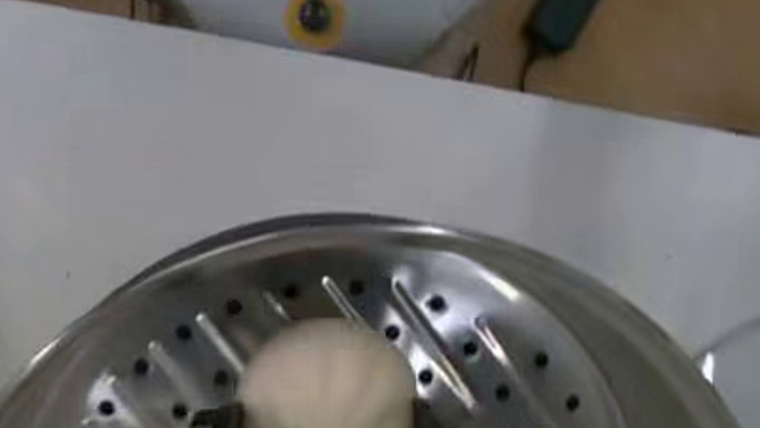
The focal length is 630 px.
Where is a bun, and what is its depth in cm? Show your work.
Pixel: (329, 394)
Endpoints: (240, 397), (413, 392)
Size in pixels = √((413 - 240)² + (397 - 392)²) = 173 px
Actual size ≈ 6.4 cm
Depth = focal length × actual size / size in pixels = 630 × 6.4 / 173 = 23.3 cm
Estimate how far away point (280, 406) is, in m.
0.23
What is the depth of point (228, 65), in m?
0.39
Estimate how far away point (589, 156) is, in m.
0.42
